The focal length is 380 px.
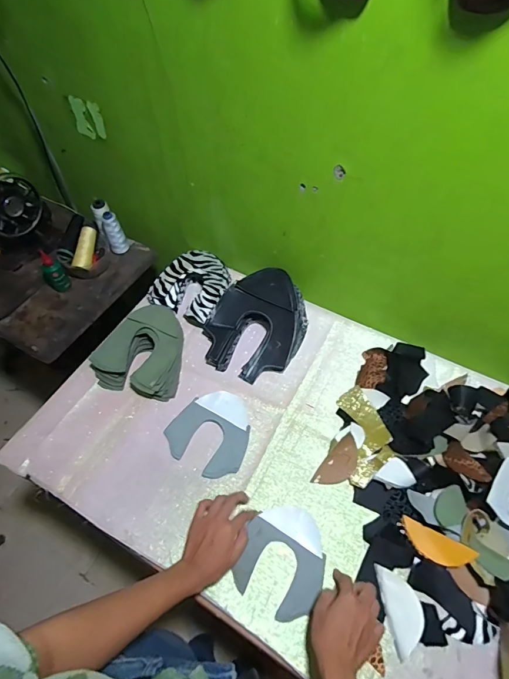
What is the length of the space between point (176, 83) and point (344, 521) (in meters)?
0.82

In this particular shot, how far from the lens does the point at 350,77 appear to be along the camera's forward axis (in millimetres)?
500

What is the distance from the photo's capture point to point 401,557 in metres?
0.60

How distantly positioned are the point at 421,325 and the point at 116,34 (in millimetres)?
776

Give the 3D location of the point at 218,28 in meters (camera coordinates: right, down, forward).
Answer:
(-0.053, -0.464, 0.549)

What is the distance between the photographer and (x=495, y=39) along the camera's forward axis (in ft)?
1.31

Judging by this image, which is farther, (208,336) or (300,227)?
(208,336)

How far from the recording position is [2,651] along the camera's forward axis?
0.29 meters

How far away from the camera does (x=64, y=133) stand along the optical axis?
0.95 meters

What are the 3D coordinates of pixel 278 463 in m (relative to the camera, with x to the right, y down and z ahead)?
(0.043, 0.227, 0.691)

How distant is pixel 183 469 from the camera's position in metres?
0.68

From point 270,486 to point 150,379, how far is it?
0.989 feet

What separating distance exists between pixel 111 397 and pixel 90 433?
0.08 m

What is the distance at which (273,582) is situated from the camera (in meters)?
0.59

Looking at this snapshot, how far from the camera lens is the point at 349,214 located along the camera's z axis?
0.66 m

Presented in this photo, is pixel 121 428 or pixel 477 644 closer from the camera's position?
pixel 477 644

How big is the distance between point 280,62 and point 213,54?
0.416 ft

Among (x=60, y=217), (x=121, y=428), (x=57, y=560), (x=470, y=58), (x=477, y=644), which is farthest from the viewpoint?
(x=57, y=560)

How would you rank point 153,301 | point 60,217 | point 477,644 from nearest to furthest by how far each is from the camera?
point 477,644
point 153,301
point 60,217

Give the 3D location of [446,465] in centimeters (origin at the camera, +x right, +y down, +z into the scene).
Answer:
(33.6, 22.0, 66.3)

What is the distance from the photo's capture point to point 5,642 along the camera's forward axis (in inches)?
11.86

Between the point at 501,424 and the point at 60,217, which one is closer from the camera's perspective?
the point at 501,424

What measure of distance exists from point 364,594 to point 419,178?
2.007 ft
